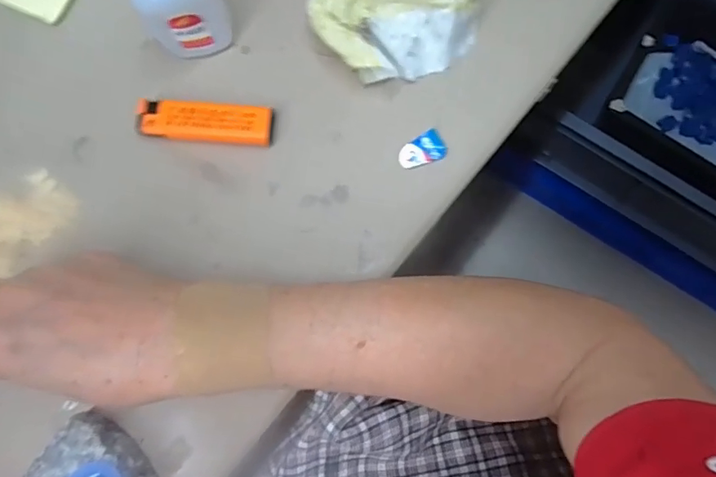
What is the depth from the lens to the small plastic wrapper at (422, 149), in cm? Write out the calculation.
Edges: (401, 166), (443, 139)
Physical size across the line of sight ~ 3.2 cm
Size in the image = sqrt((443 - 401)**2 + (166 - 139)**2) = 50 px
Focal length ~ 490 px
Depth = focal length * physical size / size in the image = 490 * 3.2 / 50 = 31.4 cm
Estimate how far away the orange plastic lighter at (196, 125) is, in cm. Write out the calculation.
Edges: (136, 117), (272, 127)
Physical size across the line of sight ~ 8.4 cm
Size in the image = sqrt((272 - 136)**2 + (127 - 117)**2) = 136 px
Depth = focal length * physical size / size in the image = 490 * 8.4 / 136 = 30.3 cm
